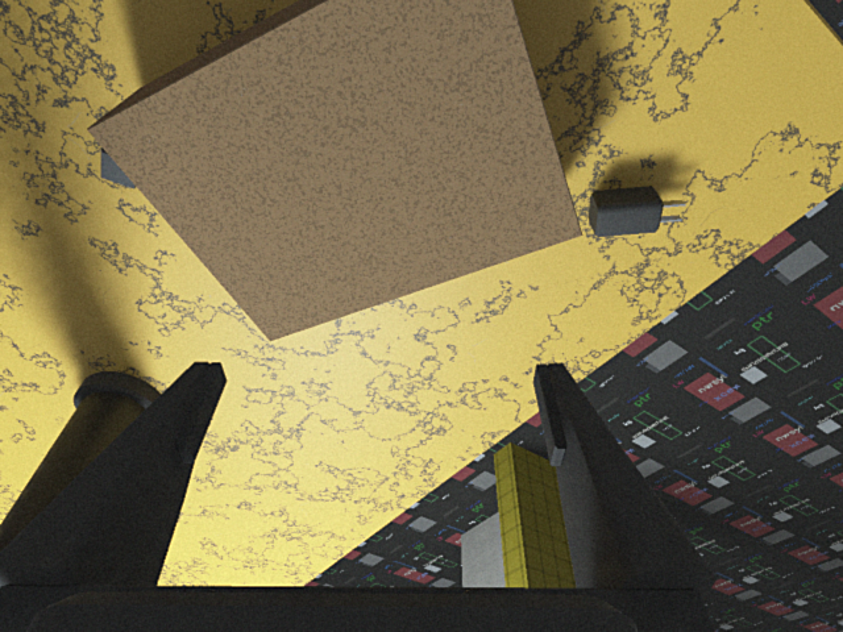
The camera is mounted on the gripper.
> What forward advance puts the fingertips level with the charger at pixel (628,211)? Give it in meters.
0.264
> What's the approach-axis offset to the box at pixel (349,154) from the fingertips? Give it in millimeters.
222
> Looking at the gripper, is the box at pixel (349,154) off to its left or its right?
left
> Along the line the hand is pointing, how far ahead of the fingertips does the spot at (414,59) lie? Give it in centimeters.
21.9
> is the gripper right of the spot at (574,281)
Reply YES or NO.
NO
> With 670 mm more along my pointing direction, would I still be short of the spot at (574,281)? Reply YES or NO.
NO
